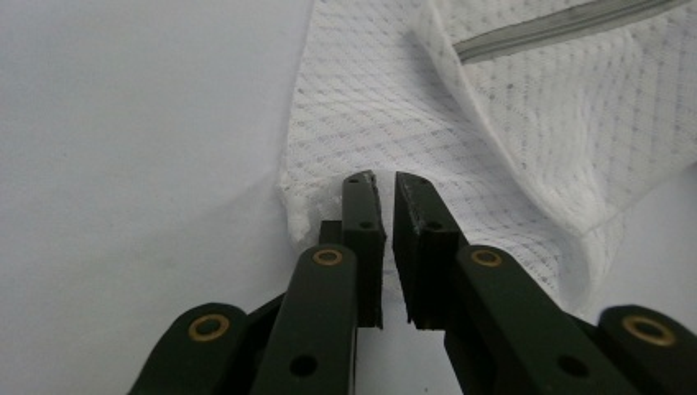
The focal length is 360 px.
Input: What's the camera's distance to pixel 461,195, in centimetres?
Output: 11.9 centimetres
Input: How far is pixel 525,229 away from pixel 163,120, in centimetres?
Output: 12.4 centimetres
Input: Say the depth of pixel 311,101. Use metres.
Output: 0.108 metres
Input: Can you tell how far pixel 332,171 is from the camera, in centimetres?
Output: 10.3 centimetres
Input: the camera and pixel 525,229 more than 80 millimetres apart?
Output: yes
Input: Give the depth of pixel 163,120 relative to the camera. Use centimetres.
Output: 10.3 centimetres
